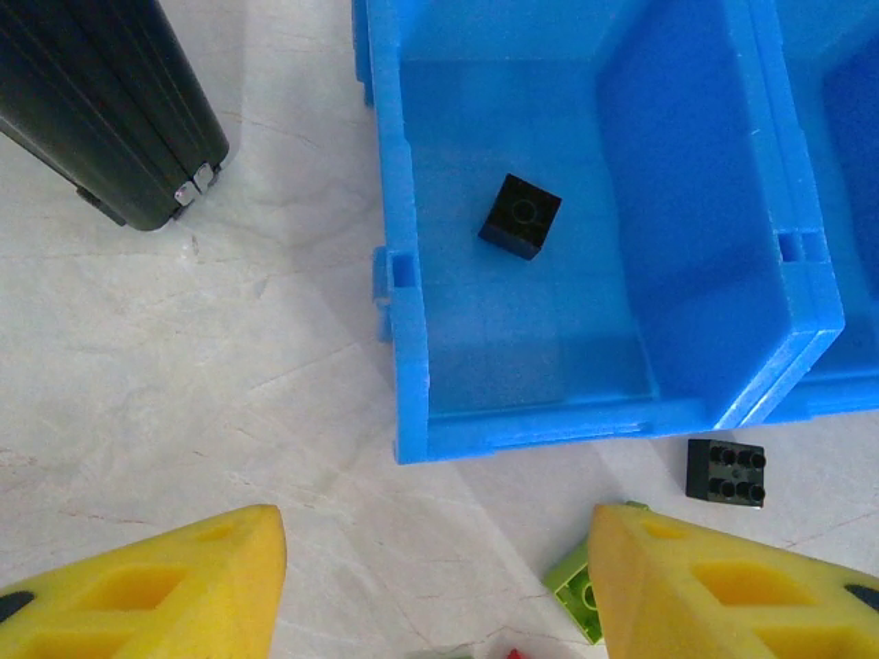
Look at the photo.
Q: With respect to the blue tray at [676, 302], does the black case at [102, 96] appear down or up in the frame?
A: up
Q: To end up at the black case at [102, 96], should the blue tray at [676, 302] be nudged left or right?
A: left
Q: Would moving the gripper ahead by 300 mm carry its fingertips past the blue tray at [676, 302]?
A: yes
